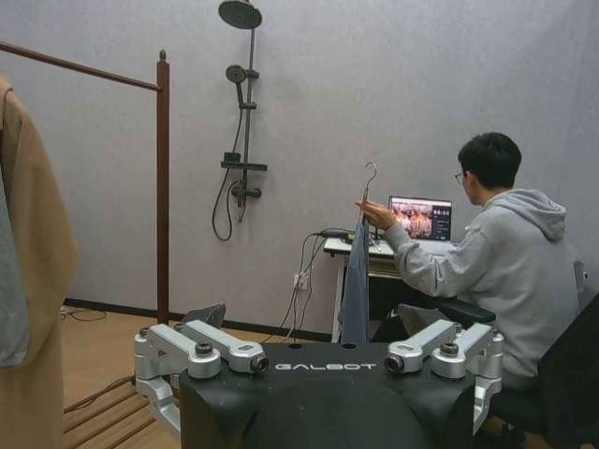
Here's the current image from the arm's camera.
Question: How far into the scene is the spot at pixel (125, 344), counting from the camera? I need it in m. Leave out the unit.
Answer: 2.17

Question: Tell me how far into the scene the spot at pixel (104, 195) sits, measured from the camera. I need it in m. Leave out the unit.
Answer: 2.51

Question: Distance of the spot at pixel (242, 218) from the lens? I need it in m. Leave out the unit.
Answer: 2.37

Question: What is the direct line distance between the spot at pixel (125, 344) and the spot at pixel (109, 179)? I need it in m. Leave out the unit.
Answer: 1.10

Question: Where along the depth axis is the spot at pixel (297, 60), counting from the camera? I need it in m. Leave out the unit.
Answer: 2.17

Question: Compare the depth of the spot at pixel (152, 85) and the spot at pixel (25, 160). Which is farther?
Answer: spot at pixel (152, 85)

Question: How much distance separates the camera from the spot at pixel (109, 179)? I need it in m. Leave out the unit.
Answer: 2.48

